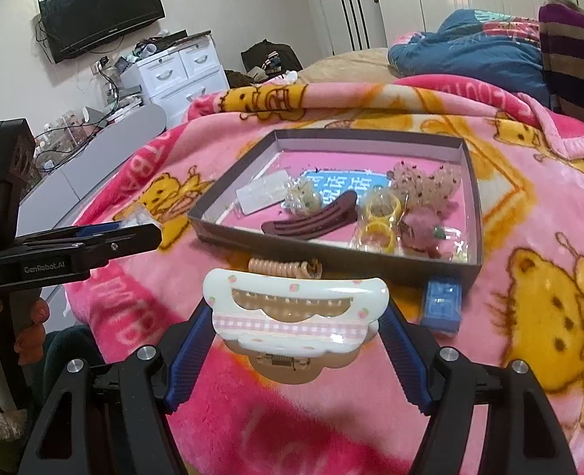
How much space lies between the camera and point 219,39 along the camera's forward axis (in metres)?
1.657

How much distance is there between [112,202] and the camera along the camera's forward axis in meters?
0.469

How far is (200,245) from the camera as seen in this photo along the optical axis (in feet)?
1.027

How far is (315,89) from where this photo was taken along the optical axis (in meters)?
0.481

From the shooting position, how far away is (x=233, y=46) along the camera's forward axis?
180.5 cm

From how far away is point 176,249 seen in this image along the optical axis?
0.317 metres

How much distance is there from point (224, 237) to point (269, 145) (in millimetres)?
207

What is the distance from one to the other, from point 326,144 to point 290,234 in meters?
0.199

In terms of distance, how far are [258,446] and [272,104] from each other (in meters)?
0.572

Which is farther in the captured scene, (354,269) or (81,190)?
(81,190)

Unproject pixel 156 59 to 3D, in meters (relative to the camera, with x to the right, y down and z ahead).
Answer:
(-0.725, -0.932, 1.057)

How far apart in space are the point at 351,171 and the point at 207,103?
426 millimetres

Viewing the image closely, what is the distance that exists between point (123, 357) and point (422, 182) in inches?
13.36

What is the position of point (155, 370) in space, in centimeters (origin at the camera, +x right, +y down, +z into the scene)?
(-4.3, 4.1, 6.8)

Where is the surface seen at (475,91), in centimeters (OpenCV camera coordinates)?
(35.6, -28.3, 37.5)

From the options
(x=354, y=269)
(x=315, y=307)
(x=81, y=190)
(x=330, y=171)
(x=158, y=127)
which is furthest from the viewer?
(x=158, y=127)

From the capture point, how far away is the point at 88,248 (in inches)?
4.73

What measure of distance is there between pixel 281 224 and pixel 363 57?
1258 mm

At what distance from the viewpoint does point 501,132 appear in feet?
1.081

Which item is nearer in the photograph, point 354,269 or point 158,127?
point 354,269

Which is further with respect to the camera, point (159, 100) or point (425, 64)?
point (159, 100)

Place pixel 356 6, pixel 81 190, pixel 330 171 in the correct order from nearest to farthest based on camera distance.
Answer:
pixel 330 171 < pixel 81 190 < pixel 356 6

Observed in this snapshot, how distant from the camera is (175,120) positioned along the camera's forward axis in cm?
127.2
